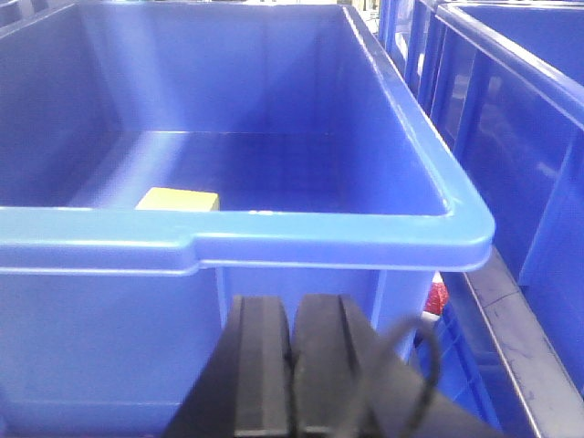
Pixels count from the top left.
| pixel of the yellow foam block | (178, 197) |
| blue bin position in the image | (365, 239) |
